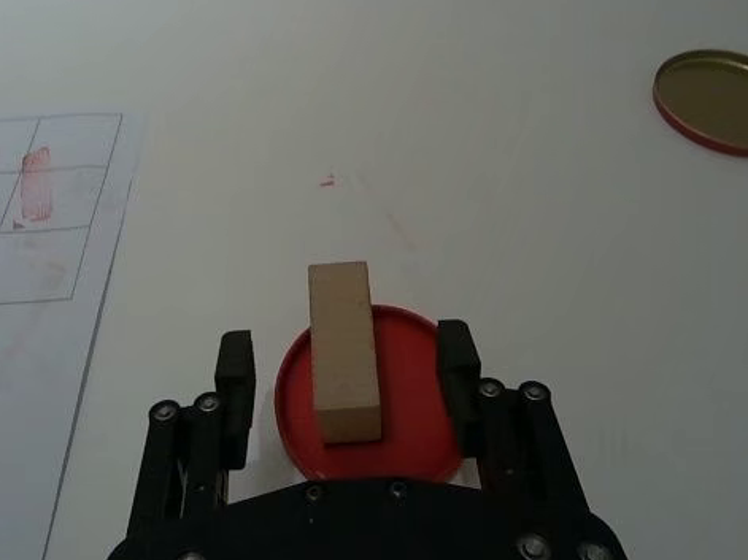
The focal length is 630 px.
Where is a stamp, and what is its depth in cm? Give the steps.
Position in the image: (345, 349)
Edge pixels: (336, 264), (350, 443)
Size in the image = sqrt((350 - 336)^2 + (443 - 264)^2) = 180 px
Actual size: about 5.4 cm
Depth = focal length * actual size / size in the image = 630 * 5.4 / 180 = 18.9 cm
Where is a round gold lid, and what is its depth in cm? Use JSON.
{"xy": [736, 100], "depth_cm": 28.8}
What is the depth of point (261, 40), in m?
0.330
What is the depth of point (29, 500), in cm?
19.9
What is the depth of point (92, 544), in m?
0.189
